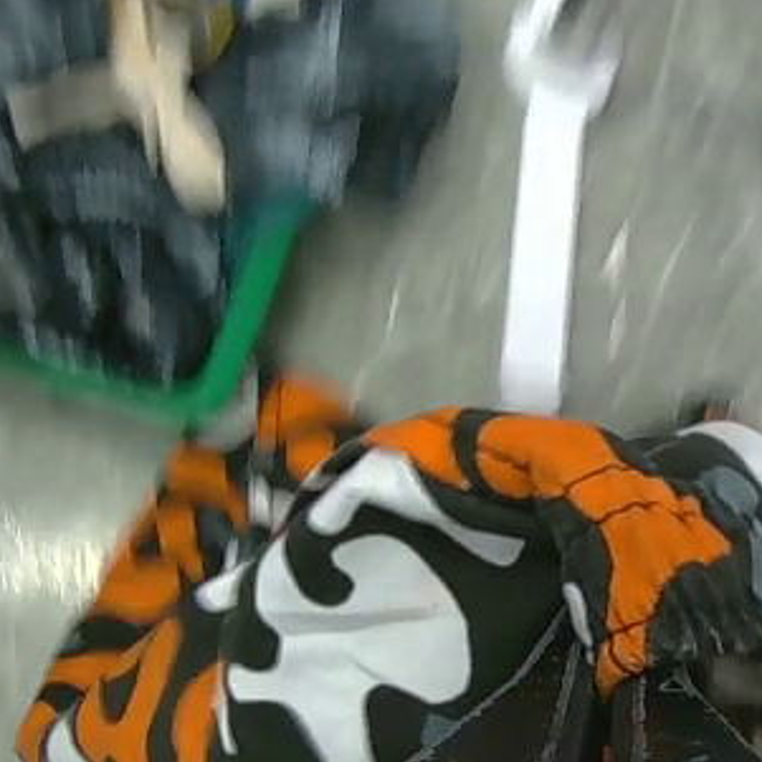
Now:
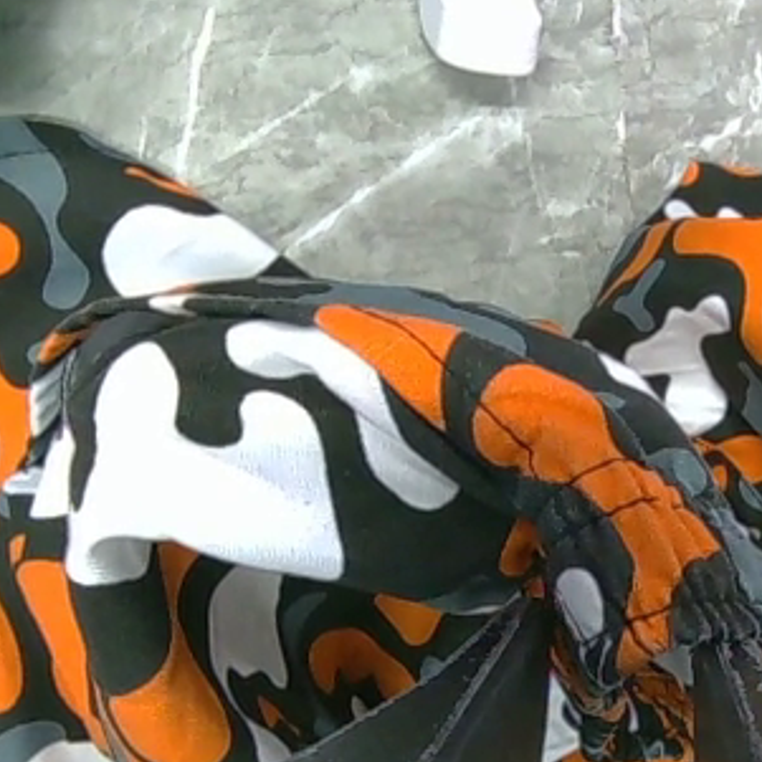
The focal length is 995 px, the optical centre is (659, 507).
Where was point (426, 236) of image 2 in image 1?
hidden
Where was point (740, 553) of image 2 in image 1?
moved
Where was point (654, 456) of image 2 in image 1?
moved
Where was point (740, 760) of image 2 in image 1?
on the gripper
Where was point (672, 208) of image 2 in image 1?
hidden
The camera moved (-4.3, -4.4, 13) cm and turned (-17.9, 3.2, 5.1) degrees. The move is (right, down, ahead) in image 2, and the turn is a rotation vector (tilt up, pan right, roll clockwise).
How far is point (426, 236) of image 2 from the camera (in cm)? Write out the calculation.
Match in image 1: hidden, so can't triangulate
Depth by eye ≈ 29.8 cm
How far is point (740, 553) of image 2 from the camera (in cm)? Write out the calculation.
Match in image 1: it moved, so can't triangulate
Depth by eye ≈ 14.7 cm
